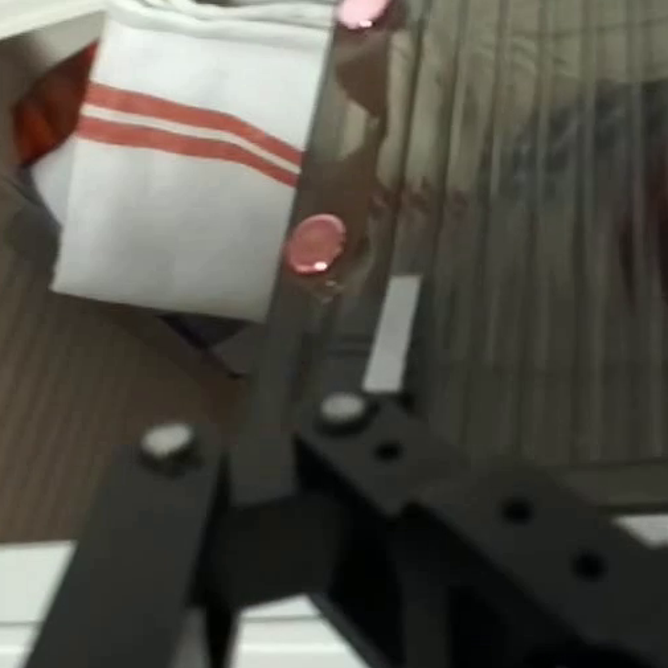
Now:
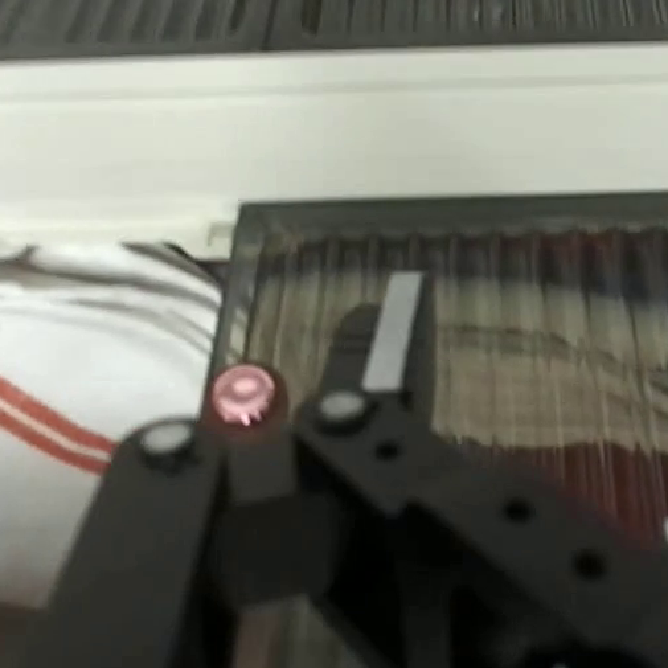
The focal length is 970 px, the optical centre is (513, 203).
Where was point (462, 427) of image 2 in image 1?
[572, 33]
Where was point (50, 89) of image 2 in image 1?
out of view
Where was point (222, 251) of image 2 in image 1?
out of view
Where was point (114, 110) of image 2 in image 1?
out of view
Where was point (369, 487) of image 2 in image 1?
on the gripper
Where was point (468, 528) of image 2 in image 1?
on the gripper
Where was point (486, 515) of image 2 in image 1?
on the gripper
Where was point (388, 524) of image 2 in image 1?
on the gripper
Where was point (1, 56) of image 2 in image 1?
out of view
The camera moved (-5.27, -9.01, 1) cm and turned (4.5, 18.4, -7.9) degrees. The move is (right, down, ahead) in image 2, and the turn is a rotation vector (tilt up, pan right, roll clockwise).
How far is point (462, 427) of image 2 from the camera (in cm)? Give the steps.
Same point in image 1: (572, 33)
Lens distortion: small
Without the rotation = (572, 33) rotated by (-4.5, -18.4, 7.9) degrees = (275, 95)
Shift in y = 95 − 427 = -332 px
Pixels from centre = 95 − 203 = -108 px
Depth = (focal length × move down − pixels from centre × move ahead) ÷ shift = (970 × (-9.01) − (-108) × 1) ÷ (-332) = (-8739.7 − (-108)) ÷ (-332) = -8631.7 ÷ (-332) = 26.0 cm
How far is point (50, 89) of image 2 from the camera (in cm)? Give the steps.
Same point in image 1: out of view, so can't triangulate
Estimated depth ≈ 32.2 cm
